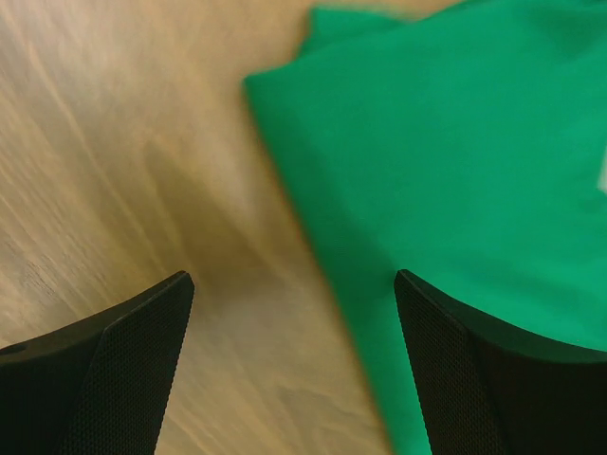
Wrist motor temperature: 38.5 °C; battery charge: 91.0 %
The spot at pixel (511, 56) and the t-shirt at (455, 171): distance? 60 mm
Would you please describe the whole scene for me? A piece of green fabric lies on a wooden surface with visible grain, covering much of the right side of the view. Two dark gripper fingers reach in from the bottom, spread apart with nothing between them but the scene beyond. A small white patch is visible at the right edge, and the picture is somewhat blurry.
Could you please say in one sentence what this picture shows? The picture shows a green cloth lying on a wooden surface, seen past the two open, dark fingers of a gripper.
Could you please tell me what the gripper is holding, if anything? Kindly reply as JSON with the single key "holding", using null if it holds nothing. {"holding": null}
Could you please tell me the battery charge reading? The battery charge is 91.0 %.
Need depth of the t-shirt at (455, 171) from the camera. 188 mm
